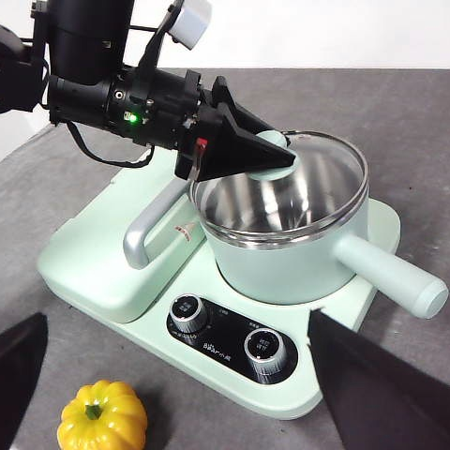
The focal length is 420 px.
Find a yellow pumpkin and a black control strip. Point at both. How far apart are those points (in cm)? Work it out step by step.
Yellow pumpkin: at (106, 416), depth ≈ 37.6 cm
Black control strip: at (220, 339), depth ≈ 38.8 cm
Offset in the image plane ≈ 12.1 cm
Depth offset = 38.8 - 37.6 = 1.2 cm
Straight-line distance = √(offset in the image plane² + depth offset²) = √(12.1² + 1.2²) = 12.2 cm
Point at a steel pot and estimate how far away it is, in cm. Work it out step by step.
Location: (273, 257)
Edge pixels: (243, 293), (367, 215)
Size in pixels = √((367 - 243)² + (293 - 215)²) = 146 px
True size ≈ 13.1 cm
Distance from the camera = focal length × true size / size in pixels = 420 × 13.1 / 146 = 37.7 cm
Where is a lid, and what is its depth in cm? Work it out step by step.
Location: (260, 222)
Edge pixels: (214, 233), (360, 152)
Size in pixels = √((360 - 214)² + (233 - 152)²) = 167 px
True size ≈ 14.8 cm
Distance from the camera = focal length × true size / size in pixels = 420 × 14.8 / 167 = 37.2 cm
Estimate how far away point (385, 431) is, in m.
0.084
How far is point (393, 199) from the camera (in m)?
0.518
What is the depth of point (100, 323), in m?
0.524
